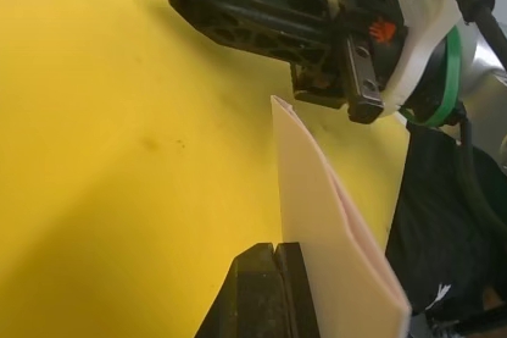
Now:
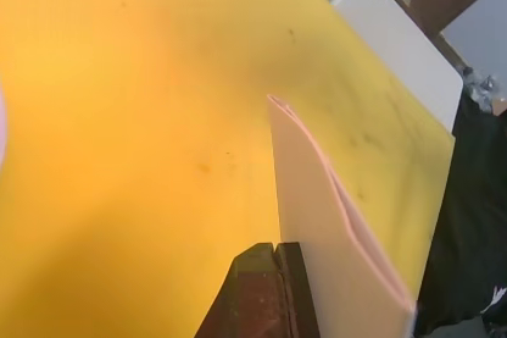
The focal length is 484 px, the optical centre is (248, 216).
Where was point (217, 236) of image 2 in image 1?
[170, 222]
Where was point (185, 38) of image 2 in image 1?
[138, 10]
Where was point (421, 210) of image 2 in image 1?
[378, 203]
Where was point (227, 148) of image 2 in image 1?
[182, 129]
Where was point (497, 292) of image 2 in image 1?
[442, 289]
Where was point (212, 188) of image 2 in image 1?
[165, 171]
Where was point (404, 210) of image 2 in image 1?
[362, 202]
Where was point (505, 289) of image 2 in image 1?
[448, 286]
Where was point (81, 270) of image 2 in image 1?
[12, 255]
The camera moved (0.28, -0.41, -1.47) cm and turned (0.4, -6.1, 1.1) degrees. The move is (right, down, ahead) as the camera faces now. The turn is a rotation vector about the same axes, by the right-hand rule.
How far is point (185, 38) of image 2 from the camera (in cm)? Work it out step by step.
Match in image 1: (138, 10)
Lens distortion: small
Without the rotation = (138, 10) rotated by (-0.4, 6.1, -1.1) degrees = (188, 19)
Parallax in y = 19 - 38 = -19 px
Pixels from centre = 19 - 216 = -197 px
Depth = (focal length * move down - pixels from centre * move ahead) / parallax = (484 * (-0.41) - (-197) * (-1.47)) / (-19) = (-198.44 - 289.59) / (-19) = -488.03 / (-19) = 25.7 cm
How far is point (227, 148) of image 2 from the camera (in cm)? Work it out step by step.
Match in image 1: (182, 129)
Lens distortion: small
Without the rotation = (182, 129) rotated by (-0.4, 6.1, -1.1) degrees = (232, 134)
Parallax in y = 134 - 148 = -14 px
Pixels from centre = 134 - 216 = -82 px
Depth = (focal length * move down - pixels from centre * move ahead) / parallax = (484 * (-0.41) - (-82) * (-1.47)) / (-14) = (-198.44 - 120.54) / (-14) = -318.98 / (-14) = 22.8 cm
